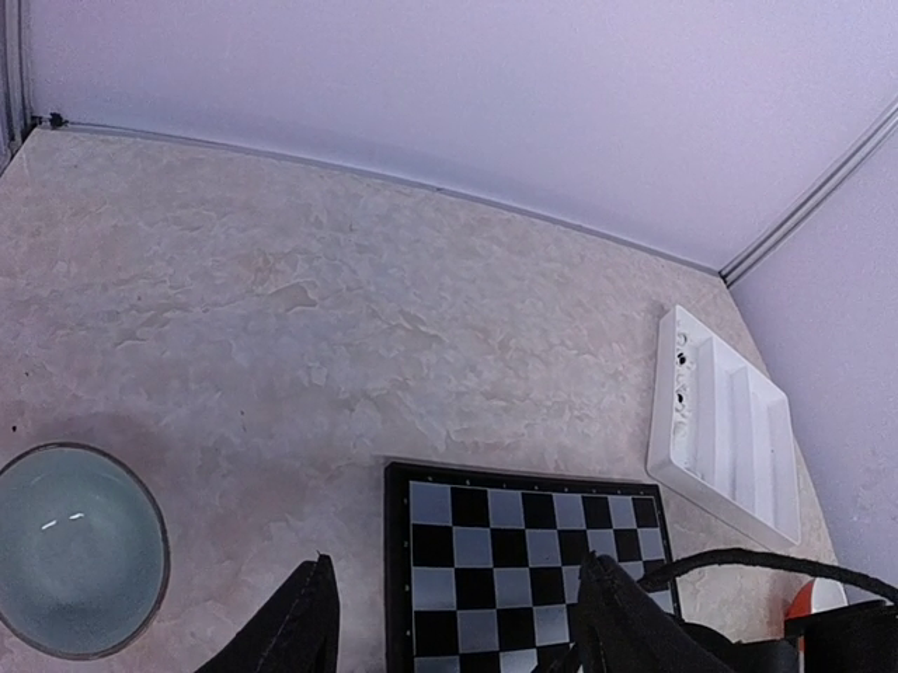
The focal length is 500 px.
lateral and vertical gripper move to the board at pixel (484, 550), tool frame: 0.025 m to the right / 0.207 m down
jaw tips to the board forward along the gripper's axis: 0.179 m
